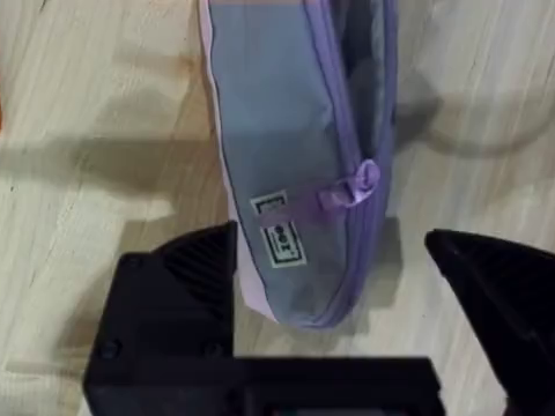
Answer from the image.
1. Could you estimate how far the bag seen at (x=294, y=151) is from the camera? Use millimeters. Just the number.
199
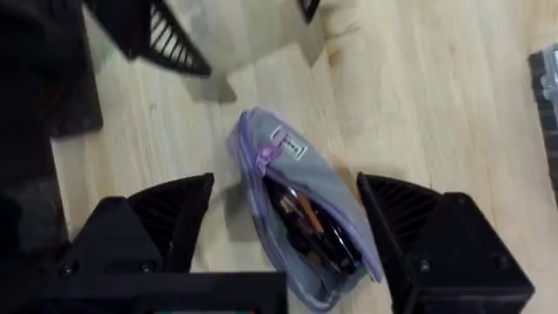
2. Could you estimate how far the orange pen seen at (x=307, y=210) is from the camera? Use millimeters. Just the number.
350
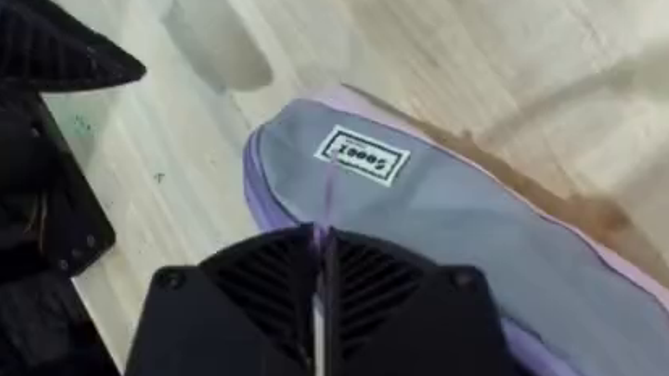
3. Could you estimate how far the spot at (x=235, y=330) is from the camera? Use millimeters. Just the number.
145
